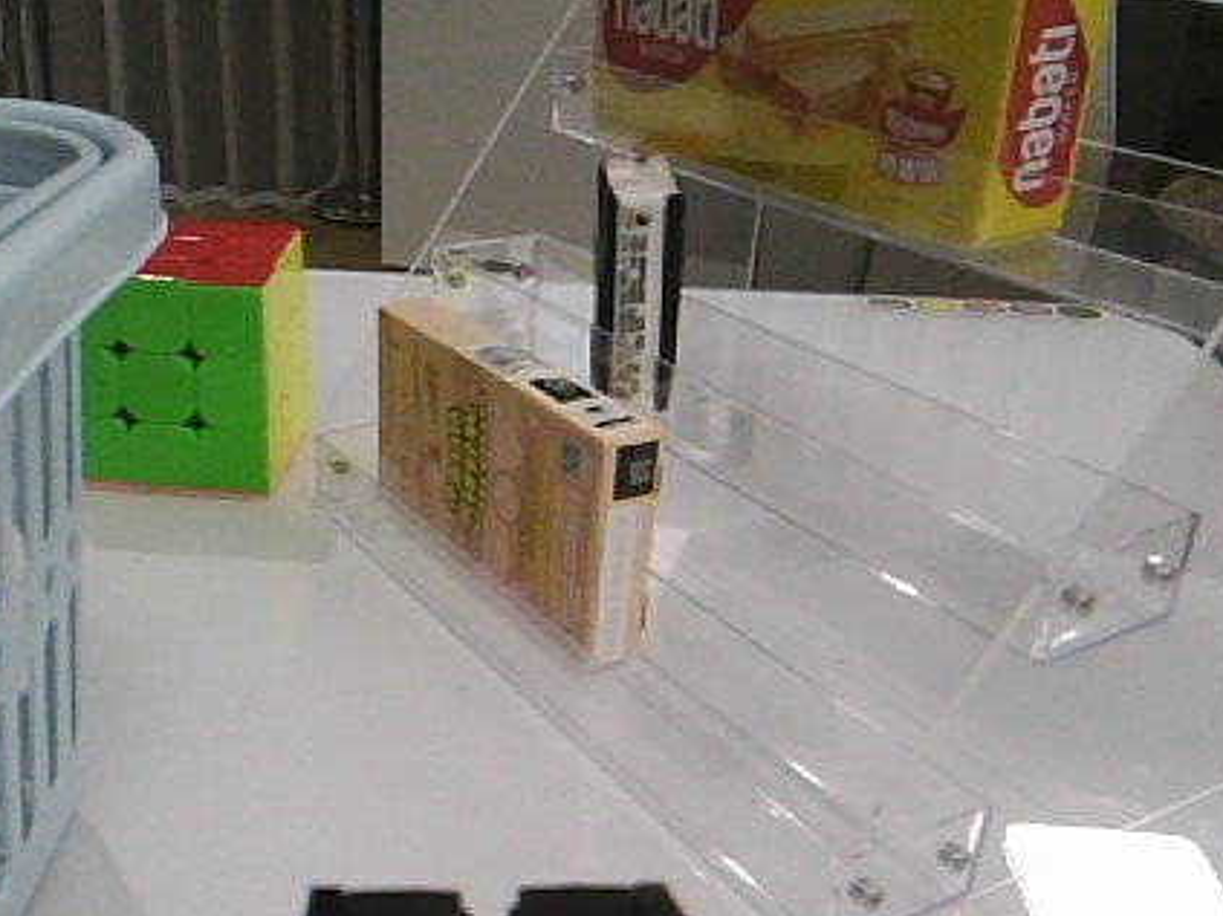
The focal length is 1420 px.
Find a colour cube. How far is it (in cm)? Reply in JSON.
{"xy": [200, 356], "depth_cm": 56.8}
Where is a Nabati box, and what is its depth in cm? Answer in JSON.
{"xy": [851, 70], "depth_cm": 43.8}
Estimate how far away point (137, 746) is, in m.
0.440
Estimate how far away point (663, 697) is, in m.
0.473
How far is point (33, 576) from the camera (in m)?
0.326
